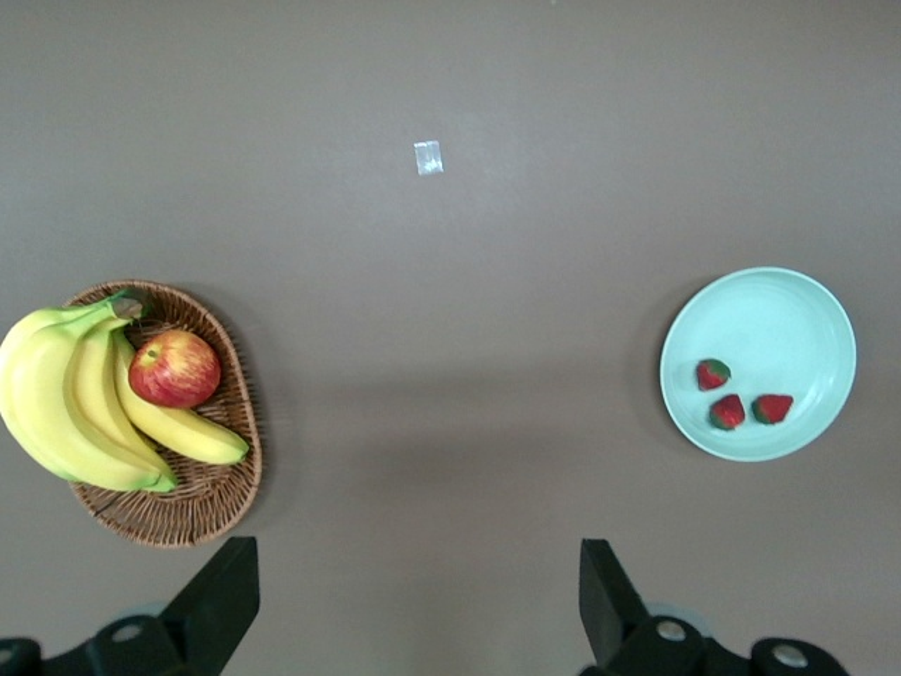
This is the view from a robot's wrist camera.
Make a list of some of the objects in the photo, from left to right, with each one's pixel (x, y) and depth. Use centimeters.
yellow banana: [38, 406], 45.0 cm
yellow banana: [40, 318], 46.0 cm
yellow banana: [95, 395], 49.0 cm
red apple: [173, 368], 49.5 cm
yellow banana: [185, 431], 52.8 cm
brown wicker basket: [209, 500], 57.8 cm
red strawberry: [711, 373], 53.8 cm
red strawberry: [727, 413], 55.4 cm
red strawberry: [766, 409], 55.3 cm
light turquoise plate: [777, 330], 55.7 cm

